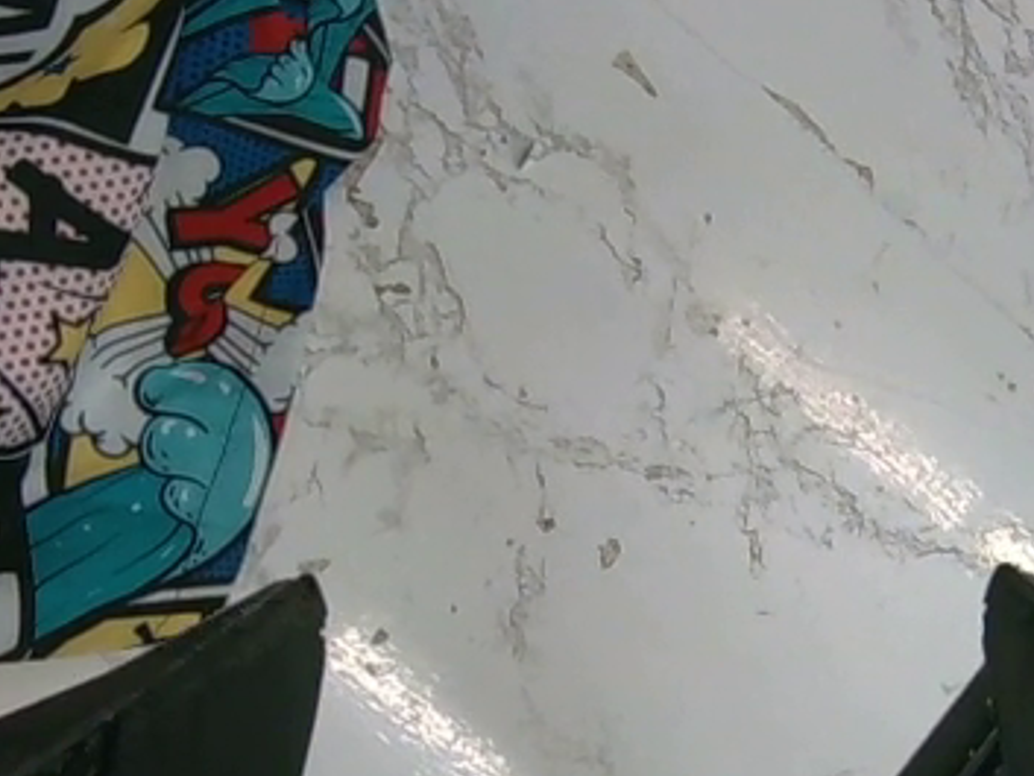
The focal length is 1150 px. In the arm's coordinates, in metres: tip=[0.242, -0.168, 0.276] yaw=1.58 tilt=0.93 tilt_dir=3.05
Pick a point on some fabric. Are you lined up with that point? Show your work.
Fabric: pixel (51, 83)
Spot straight below the gripper: (567, 539)
Gap right in the picture ≈ -0.138 m
Gap up in the picture ≈ 0.122 m
Picture right, in the arm's axes = (cos(yaw), sin(yaw)) = (cos(1.58), sin(1.58)) = (-0.009, 1.000)
Picture up, in the arm's axes = (-sin(yaw), cos(yaw)) = (-1.000, -0.009)
Move = gap right × picture right + gap up × picture up = -0.138 × (-0.009, 1.000) + 0.122 × (-1.000, -0.009) = (-0.121, -0.139) m
New position = tip + move = (0.242, -0.168) + (-0.121, -0.139) = (0.121, -0.307) m
Distance to move = √((-0.121)² + (-0.139)²) = 0.184 m
Lined up (within 0.02 m)? 0.184 ≥ 0.02, so no
